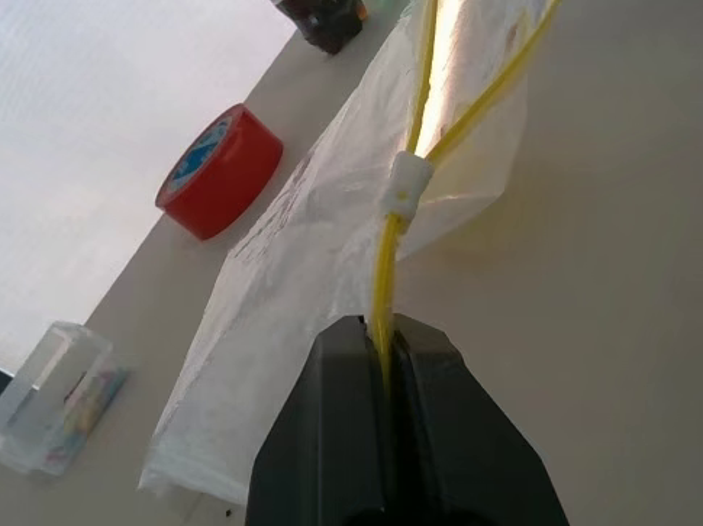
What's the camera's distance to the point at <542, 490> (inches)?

2.5 in

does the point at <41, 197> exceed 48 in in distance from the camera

nope

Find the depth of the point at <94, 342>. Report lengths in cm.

40.3 cm

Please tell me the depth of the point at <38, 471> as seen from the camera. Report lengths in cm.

43.9 cm

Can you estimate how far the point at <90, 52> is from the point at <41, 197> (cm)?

20.9 cm

